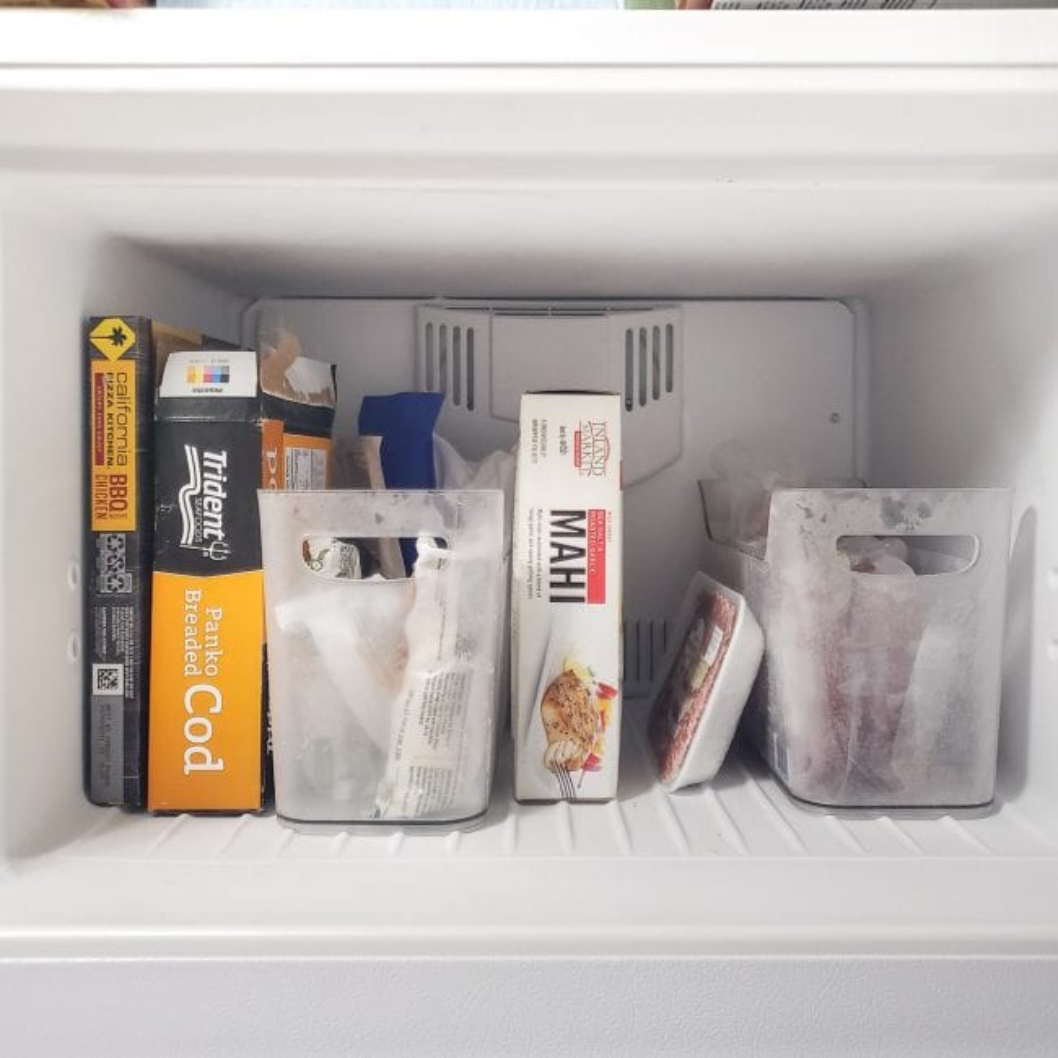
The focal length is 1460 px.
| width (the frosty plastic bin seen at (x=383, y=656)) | 0.12 meters. |
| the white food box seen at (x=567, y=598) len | 0.22 meters. |
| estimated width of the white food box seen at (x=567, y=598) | 0.06 meters. |
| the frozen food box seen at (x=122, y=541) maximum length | 0.26 meters. |
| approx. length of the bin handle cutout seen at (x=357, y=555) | 0.08 meters. |
